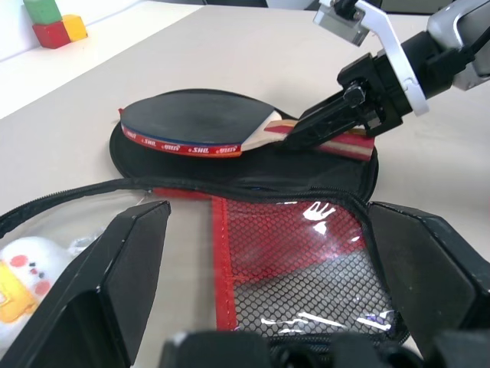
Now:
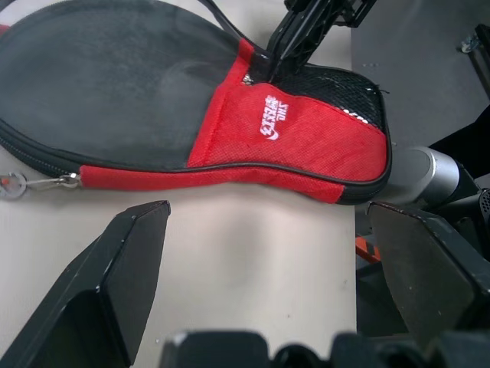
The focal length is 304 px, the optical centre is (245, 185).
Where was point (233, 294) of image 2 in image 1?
out of view
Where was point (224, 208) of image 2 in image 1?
hidden
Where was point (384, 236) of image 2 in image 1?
on the gripper
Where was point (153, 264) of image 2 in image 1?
on the gripper
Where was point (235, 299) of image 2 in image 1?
out of view
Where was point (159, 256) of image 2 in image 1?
on the gripper
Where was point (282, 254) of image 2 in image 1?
out of view
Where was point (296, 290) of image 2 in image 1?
out of view
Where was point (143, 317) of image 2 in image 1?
on the gripper
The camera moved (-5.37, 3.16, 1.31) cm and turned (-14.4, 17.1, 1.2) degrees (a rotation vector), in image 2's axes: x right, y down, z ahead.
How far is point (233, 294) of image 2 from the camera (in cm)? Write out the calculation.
In image 1: out of view, so can't triangulate
Estimated depth ≈ 15.1 cm
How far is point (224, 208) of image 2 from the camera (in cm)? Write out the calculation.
In image 1: hidden, so can't triangulate
Estimated depth ≈ 17.4 cm
